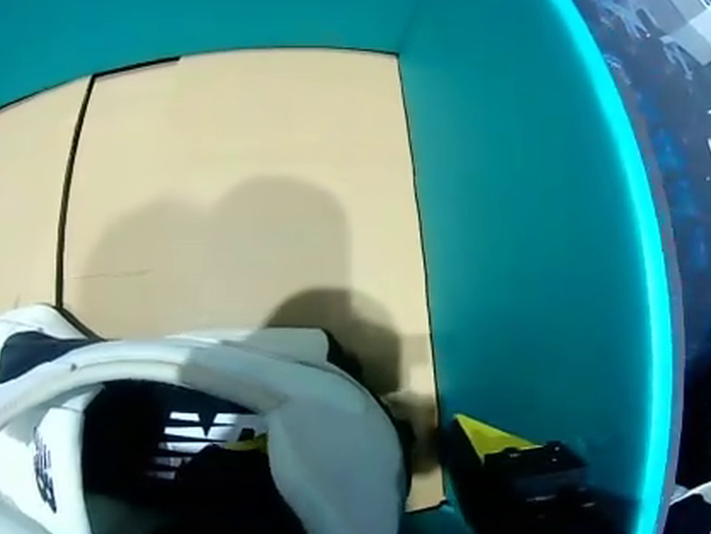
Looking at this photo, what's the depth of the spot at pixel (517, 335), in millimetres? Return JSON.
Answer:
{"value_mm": 109}
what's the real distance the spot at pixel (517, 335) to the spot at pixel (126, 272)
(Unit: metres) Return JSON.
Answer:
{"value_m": 0.186}
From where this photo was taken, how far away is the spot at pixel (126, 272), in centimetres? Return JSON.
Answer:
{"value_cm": 16.5}
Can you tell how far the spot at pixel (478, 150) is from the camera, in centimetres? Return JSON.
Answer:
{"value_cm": 12.8}
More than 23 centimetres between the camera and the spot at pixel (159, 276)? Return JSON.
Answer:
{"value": false}
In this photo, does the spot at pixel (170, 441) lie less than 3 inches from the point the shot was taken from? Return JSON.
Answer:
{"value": false}
